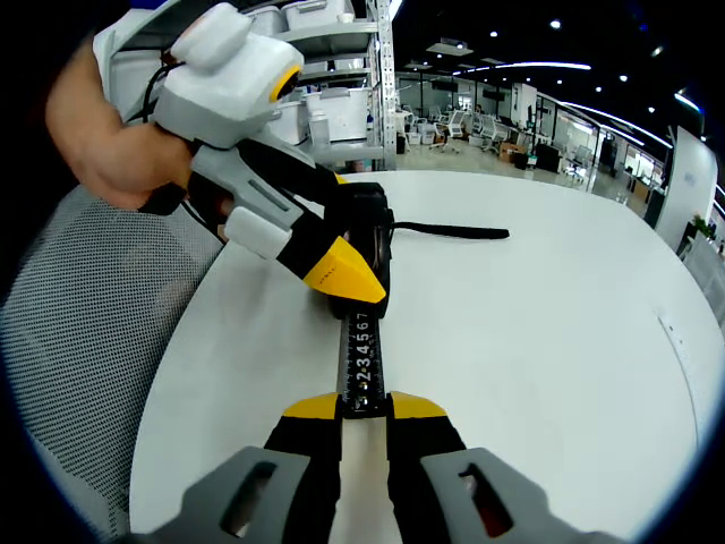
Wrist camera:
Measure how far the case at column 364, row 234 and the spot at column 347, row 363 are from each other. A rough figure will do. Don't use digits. eight centimetres
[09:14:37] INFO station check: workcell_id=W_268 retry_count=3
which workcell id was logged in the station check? W_268
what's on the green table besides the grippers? the table is actually white, and there's a black tape measure with a strap on it.
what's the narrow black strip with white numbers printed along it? it's the pulled-out blade of a tape measure.
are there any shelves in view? yes, at the upper left
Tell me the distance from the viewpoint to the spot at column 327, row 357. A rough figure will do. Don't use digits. fifteen centimetres
